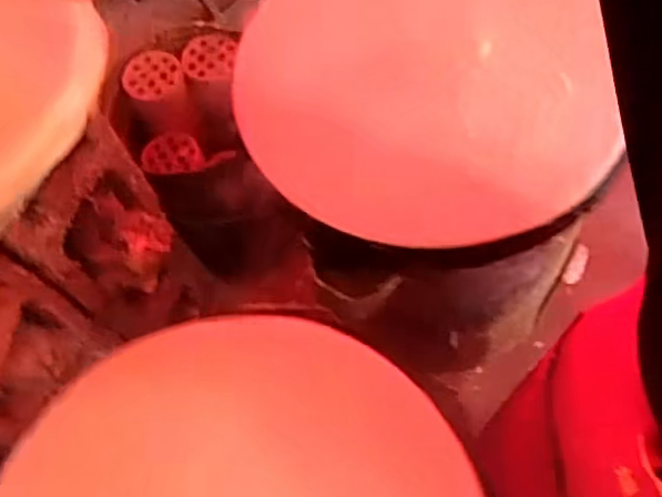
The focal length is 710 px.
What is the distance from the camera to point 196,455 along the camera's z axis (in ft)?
1.74

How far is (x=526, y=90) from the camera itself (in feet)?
2.06

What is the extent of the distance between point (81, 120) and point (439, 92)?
34.5 centimetres

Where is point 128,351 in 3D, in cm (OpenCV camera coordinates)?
(-15.3, 7.8, 56.6)

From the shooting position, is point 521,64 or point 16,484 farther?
point 521,64

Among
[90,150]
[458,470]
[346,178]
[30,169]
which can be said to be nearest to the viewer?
[458,470]

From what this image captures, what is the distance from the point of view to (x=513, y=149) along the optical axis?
616mm

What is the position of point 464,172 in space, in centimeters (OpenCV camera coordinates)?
(11.7, -6.7, 61.0)

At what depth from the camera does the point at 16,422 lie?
945 mm

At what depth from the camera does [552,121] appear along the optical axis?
24.29 inches

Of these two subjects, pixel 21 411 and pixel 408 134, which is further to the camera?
pixel 21 411

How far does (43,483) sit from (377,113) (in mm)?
393

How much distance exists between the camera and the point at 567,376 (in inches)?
20.16

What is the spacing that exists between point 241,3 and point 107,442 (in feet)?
4.56

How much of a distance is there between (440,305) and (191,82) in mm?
634

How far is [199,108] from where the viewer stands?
1.18m

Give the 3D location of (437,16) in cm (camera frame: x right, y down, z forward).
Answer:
(10.4, -22.5, 67.2)

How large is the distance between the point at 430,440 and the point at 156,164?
819 millimetres

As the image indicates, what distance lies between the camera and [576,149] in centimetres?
60.9

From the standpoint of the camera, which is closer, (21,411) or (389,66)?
(389,66)

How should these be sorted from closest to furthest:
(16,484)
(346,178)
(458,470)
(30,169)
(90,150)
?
1. (458,470)
2. (16,484)
3. (346,178)
4. (30,169)
5. (90,150)

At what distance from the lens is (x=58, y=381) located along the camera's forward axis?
0.99 m

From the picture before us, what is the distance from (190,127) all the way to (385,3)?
1.946 feet
